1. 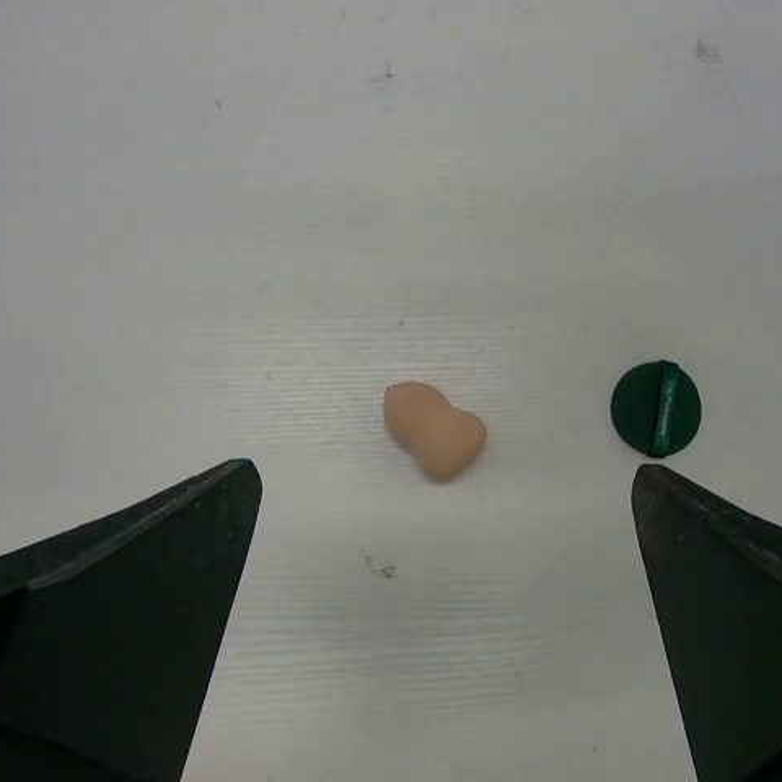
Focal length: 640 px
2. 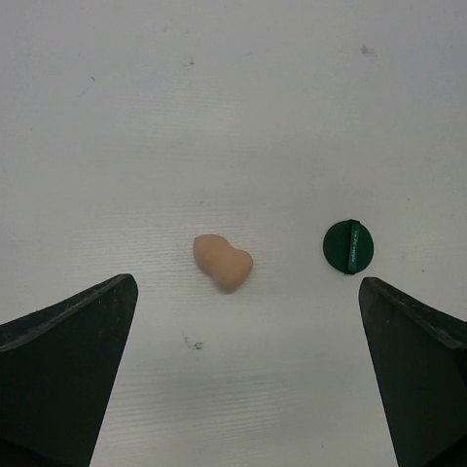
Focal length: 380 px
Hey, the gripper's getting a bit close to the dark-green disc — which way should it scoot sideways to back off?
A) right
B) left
B)

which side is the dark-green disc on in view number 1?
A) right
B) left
A)

